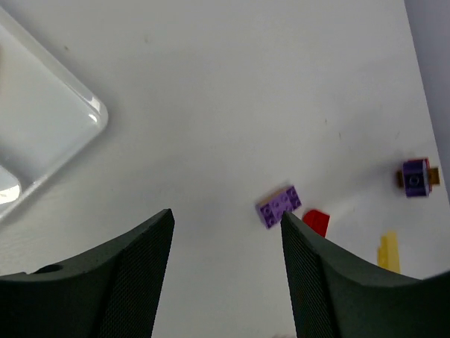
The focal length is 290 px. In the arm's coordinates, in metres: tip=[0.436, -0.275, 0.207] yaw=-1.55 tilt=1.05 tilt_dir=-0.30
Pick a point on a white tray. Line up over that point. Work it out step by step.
White tray: at (52, 115)
Going straight down, the gripper lands at: (150, 209)
Offset right in the image ~ -0.096 m
Offset up in the image ~ 0.089 m
Image right, in the arm's axes = (cos(yaw), sin(yaw)) = (cos(-1.55), sin(-1.55)) = (0.021, -1.000)
Image up, in the arm's axes = (-sin(yaw), cos(yaw)) = (1.000, 0.021)
Move = offset right * image right + offset up * image up = -0.096 * (0.021, -1.000) + 0.089 * (1.000, 0.021) = (0.087, 0.098) m
Target = tip + move = (0.436, -0.275) + (0.087, 0.098) = (0.523, -0.177) m
Length of the move = sqrt(0.087**2 + 0.098**2) = 0.131 m
Lined up before the move (within 0.02 m)? 0.131 >= 0.02, so no
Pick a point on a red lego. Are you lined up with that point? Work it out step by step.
Red lego: at (315, 219)
Going straight down, the gripper lands at: (150, 209)
Offset right in the image ~ 0.221 m
Offset up in the image ~ -0.013 m
Image right, in the arm's axes = (cos(yaw), sin(yaw)) = (cos(-1.55), sin(-1.55)) = (0.021, -1.000)
Image up, in the arm's axes = (-sin(yaw), cos(yaw)) = (1.000, 0.021)
Move = offset right * image right + offset up * image up = 0.221 * (0.021, -1.000) + (-0.013) * (1.000, 0.021) = (-0.008, -0.221) m
Target = tip + move = (0.436, -0.275) + (-0.008, -0.221) = (0.428, -0.496) m
Length of the move = sqrt((-0.008)**2 + (-0.221)**2) = 0.221 m
Lined up (within 0.02 m)? 0.221 >= 0.02, so no
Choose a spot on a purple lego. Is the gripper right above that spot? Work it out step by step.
Purple lego: at (285, 201)
Going straight down, the gripper lands at: (150, 209)
Offset right in the image ~ 0.168 m
Offset up in the image ~ 0.013 m
Image right, in the arm's axes = (cos(yaw), sin(yaw)) = (cos(-1.55), sin(-1.55)) = (0.021, -1.000)
Image up, in the arm's axes = (-sin(yaw), cos(yaw)) = (1.000, 0.021)
Move = offset right * image right + offset up * image up = 0.168 * (0.021, -1.000) + 0.013 * (1.000, 0.021) = (0.017, -0.168) m
Target = tip + move = (0.436, -0.275) + (0.017, -0.168) = (0.453, -0.443) m
Length of the move = sqrt(0.017**2 + (-0.168)**2) = 0.169 m
Lined up (within 0.02 m)? 0.169 >= 0.02, so no
